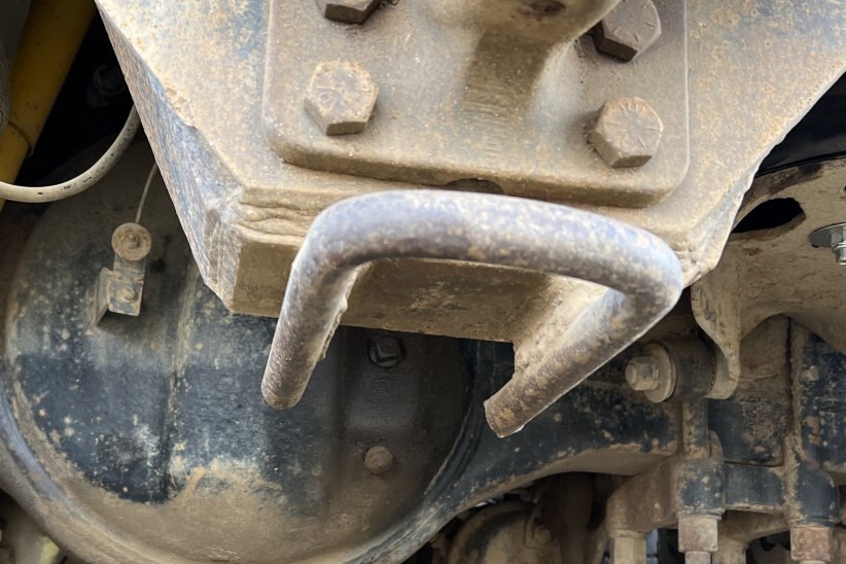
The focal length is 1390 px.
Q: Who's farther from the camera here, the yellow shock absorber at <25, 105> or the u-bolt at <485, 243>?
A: It's the yellow shock absorber.
